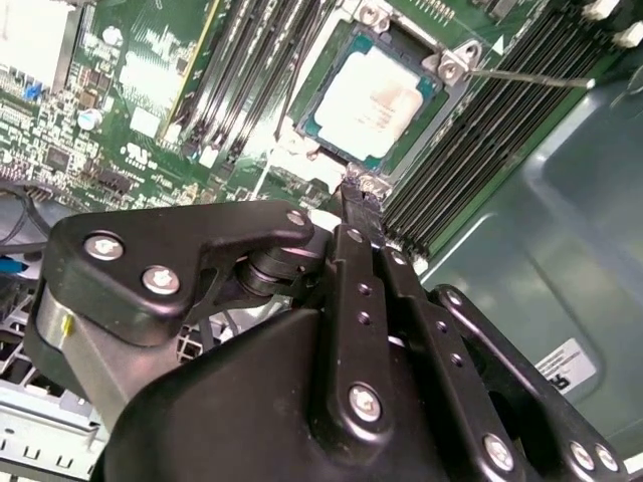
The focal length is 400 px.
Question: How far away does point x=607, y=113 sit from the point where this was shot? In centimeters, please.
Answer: 18.6 cm or so.

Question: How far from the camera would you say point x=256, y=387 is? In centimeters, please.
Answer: 6.4 cm or so.

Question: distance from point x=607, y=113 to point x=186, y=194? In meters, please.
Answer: They're about 0.221 m apart.

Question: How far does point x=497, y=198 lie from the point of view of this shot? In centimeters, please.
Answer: It's 22.5 cm away.

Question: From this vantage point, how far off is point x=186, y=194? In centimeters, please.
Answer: 23.2 cm.

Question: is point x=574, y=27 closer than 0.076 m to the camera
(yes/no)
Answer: No

